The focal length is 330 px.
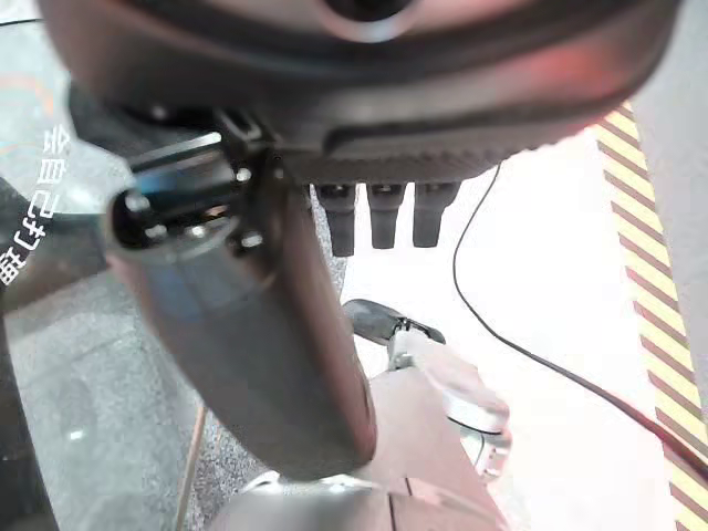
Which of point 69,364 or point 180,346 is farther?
point 69,364

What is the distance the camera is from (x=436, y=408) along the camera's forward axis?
7.24 inches

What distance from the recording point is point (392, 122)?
0.05 meters

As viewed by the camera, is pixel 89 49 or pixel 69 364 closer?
pixel 89 49

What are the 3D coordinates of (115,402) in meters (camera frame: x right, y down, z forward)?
(-0.474, 0.252, 0.666)

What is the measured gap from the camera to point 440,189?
0.367ft

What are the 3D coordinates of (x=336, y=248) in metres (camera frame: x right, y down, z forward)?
(-0.007, -0.013, 0.152)

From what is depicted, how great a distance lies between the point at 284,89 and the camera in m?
0.04

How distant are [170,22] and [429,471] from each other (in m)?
0.14

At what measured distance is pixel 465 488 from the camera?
122mm

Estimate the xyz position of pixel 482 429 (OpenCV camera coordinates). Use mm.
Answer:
(113, 132, 286)

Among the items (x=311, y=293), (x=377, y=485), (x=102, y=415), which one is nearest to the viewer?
(x=311, y=293)

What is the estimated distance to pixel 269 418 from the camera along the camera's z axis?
72mm

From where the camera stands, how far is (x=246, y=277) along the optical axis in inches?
2.06

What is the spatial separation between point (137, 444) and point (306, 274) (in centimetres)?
77.2

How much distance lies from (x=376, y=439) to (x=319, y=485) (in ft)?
0.08

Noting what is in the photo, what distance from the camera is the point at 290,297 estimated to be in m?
0.06

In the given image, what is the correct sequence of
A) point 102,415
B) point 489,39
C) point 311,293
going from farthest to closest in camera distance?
point 102,415, point 311,293, point 489,39

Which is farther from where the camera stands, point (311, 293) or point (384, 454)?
point (384, 454)

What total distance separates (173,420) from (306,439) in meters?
0.68

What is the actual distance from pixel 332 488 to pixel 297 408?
46 millimetres

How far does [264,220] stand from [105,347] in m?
0.83

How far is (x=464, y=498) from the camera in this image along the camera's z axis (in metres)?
0.12
